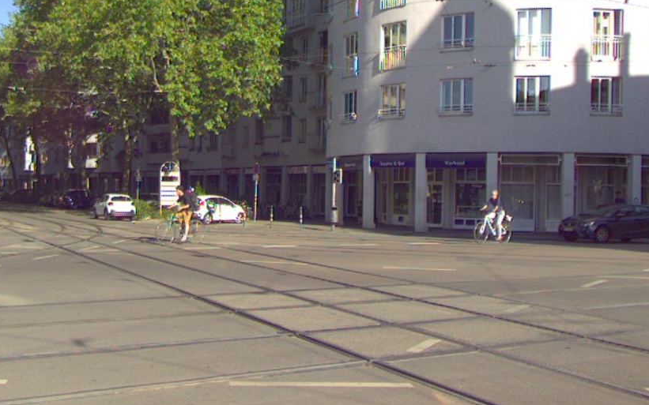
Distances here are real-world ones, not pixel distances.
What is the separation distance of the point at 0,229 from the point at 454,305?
20.5 metres

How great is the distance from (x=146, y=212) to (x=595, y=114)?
23.4m

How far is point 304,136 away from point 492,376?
1804 inches

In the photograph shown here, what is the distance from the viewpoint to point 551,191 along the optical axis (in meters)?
38.7

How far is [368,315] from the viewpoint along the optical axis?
11137mm

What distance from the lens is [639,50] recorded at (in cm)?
3603

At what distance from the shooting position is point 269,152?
190 ft

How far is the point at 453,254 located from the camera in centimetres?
2040

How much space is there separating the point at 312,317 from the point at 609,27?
93.7ft

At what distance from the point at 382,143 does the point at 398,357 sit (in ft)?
95.5

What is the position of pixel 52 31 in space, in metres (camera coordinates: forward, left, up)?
(46.13, 16.83, 10.22)

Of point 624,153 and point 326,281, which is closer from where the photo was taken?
point 326,281

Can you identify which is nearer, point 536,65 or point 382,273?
point 382,273

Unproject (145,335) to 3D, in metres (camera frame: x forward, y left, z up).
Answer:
(9.27, 2.18, -1.56)

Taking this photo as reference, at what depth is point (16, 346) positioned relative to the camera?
27.7ft

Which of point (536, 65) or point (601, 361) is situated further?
point (536, 65)

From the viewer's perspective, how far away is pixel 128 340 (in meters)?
8.97

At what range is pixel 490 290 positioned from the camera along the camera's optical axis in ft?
46.0

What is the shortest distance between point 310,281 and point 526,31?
23586mm

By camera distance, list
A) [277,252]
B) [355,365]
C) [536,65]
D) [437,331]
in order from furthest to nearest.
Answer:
[536,65]
[277,252]
[437,331]
[355,365]

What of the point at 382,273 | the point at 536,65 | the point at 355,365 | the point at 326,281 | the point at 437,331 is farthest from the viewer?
the point at 536,65

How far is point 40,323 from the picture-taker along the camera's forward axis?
9838 mm

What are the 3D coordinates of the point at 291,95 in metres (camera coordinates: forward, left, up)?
(55.34, 2.49, 7.25)
